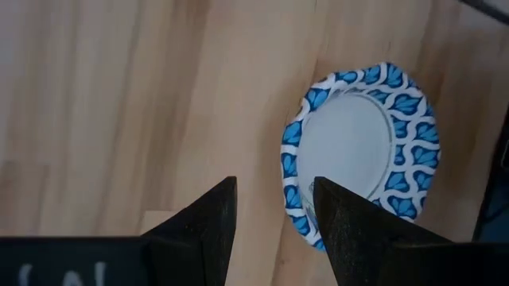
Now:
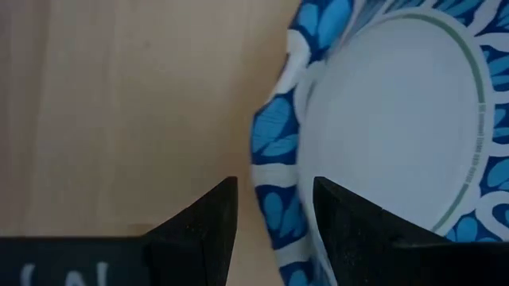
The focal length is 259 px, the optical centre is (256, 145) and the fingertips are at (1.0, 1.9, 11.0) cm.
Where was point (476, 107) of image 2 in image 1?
[387, 145]
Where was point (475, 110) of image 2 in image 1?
[385, 146]
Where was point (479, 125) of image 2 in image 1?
[388, 154]
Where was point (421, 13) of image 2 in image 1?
[362, 95]
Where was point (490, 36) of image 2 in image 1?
[393, 111]
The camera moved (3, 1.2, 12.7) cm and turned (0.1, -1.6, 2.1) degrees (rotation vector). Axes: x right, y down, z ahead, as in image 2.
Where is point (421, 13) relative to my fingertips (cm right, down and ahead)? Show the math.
Same point in image 1: (362, 95)
Lens distortion: small
Without the rotation = (362, 95) rotated by (-0.1, 1.6, -2.1) degrees = (369, 91)
Shift in y = 91 - 13 = 78 px
Pixels from centre = 91 - 145 = -54 px
Depth = (focal length * move down - pixels from centre * move ahead) / shift = (259 * 1.2 - (-54) * 12.7) / 78 = (310.8 - (-685.8)) / 78 = 996.6 / 78 = 12.8 cm
Right of the camera ≈ 8.3 cm
Down from the camera ≈ -6.6 cm
Offset = (right, down, depth) - fingertips = (8.3, -6.6, 12.8) - (1.0, 1.9, 11.0) = (7.3, -8.5, 1.8) cm
If I closed now, would that point be between the fingertips? no
